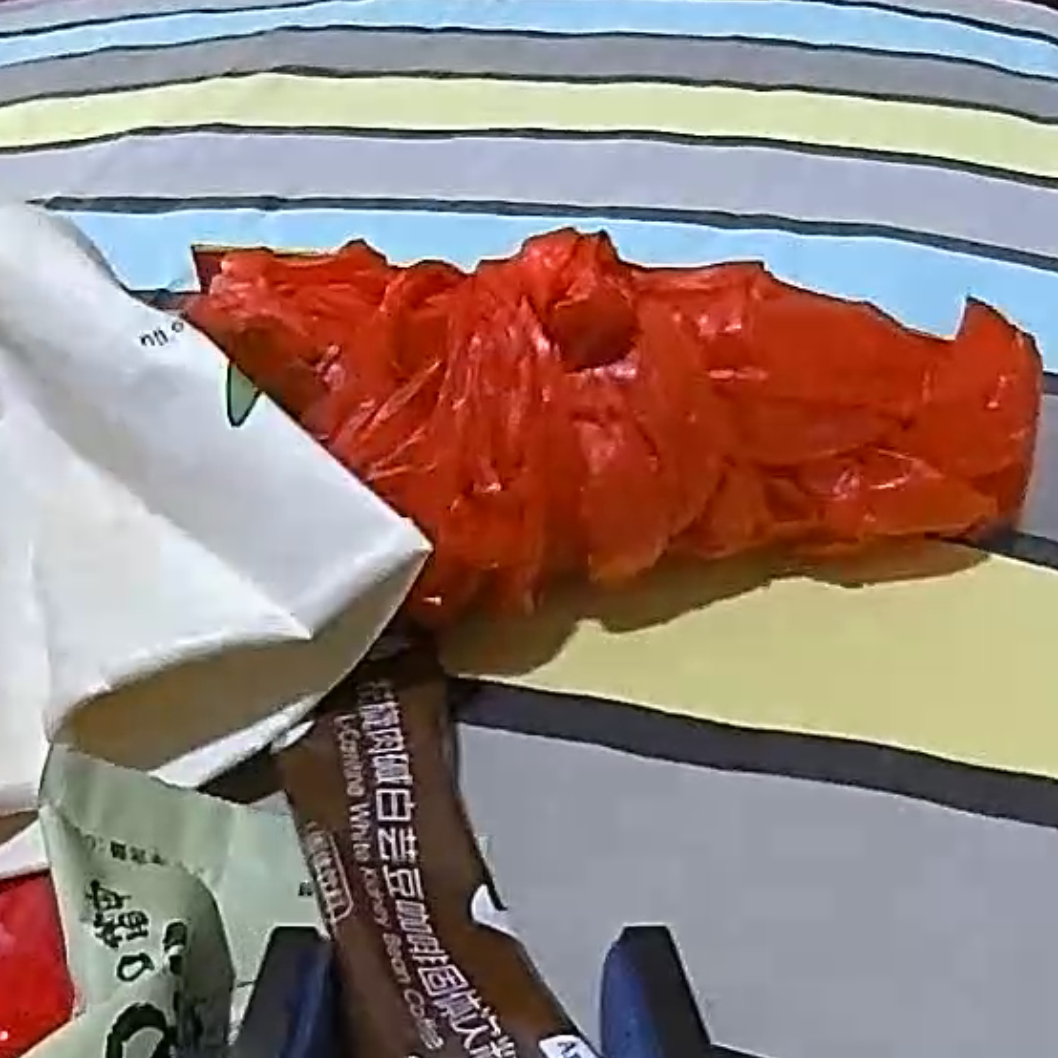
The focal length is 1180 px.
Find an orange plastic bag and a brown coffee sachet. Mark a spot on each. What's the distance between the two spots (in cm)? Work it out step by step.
Orange plastic bag: at (640, 415), depth ≈ 14.1 cm
Brown coffee sachet: at (440, 978), depth ≈ 11.7 cm
Gap in the image plane ≈ 6.7 cm
Depth gap = 14.1 − 11.7 = 2.4 cm
Distance = √(gap in the image plane² + depth gap²) = √(6.7² + 2.4²) = 7.1 cm
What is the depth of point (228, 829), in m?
0.134
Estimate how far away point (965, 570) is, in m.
0.166
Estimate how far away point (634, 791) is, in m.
0.145
